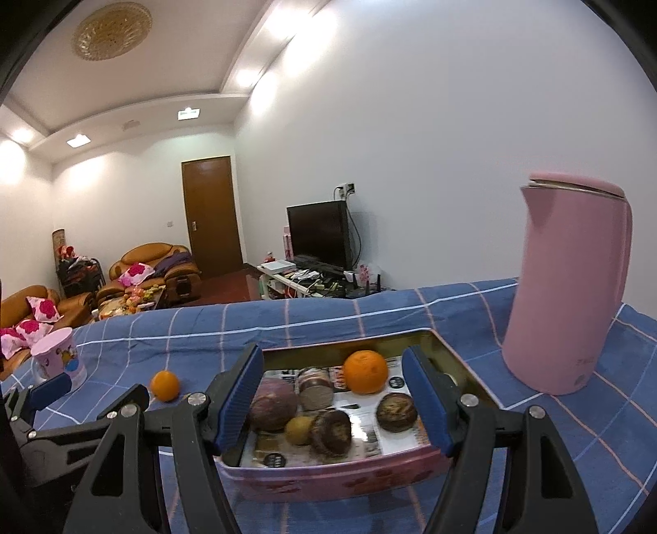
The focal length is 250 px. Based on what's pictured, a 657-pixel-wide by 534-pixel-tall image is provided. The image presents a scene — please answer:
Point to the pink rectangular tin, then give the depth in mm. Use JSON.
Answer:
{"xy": [329, 478], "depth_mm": 120}

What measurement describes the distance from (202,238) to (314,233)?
2970mm

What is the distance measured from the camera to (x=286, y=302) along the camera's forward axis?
0.34 meters

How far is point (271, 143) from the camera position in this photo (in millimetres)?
2555

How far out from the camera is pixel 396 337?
267 mm

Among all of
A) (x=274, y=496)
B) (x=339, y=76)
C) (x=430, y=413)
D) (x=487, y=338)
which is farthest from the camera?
(x=339, y=76)

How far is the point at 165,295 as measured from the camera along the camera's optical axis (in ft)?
6.80

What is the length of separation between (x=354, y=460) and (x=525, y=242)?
10.70 inches

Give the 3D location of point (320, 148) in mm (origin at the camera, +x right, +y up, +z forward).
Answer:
(-85, 1066, 1808)

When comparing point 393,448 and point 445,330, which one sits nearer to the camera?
point 393,448

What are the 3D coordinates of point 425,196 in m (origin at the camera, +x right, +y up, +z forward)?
(0.475, 0.434, 1.155)

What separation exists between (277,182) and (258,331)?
262.8 centimetres

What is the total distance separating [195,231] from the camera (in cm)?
382.3

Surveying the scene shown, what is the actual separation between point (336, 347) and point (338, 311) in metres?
0.06

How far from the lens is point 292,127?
2.08 m

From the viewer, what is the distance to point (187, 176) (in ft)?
11.58

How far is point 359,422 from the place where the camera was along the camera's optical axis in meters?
0.20

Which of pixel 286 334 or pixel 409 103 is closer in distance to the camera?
pixel 286 334
